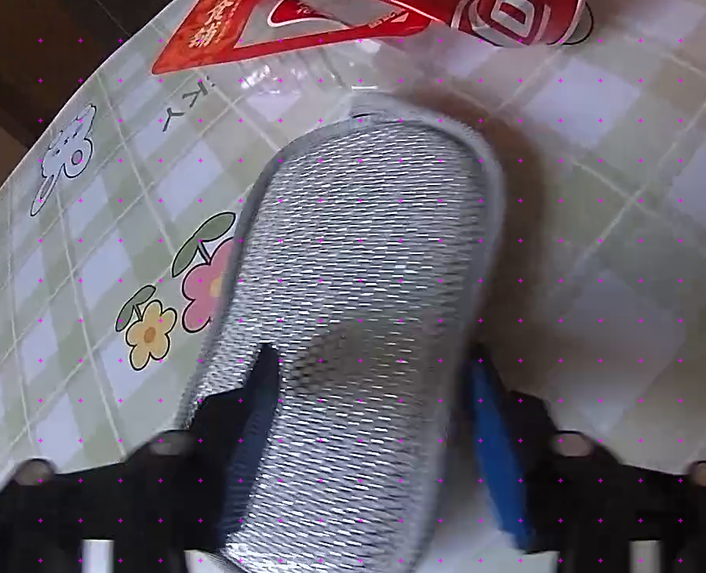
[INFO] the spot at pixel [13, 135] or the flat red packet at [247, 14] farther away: The spot at pixel [13, 135].
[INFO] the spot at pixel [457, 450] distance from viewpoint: 124 mm.
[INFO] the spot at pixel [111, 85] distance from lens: 326 mm.
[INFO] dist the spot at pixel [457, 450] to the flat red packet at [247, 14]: 188 mm.
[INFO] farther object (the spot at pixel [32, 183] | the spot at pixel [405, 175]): The spot at pixel [32, 183].
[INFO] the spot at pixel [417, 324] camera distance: 125 mm.
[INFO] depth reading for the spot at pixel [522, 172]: 149 mm.
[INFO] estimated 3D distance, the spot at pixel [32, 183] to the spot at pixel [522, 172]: 362 mm.
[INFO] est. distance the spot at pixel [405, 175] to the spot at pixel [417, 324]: 48 mm.
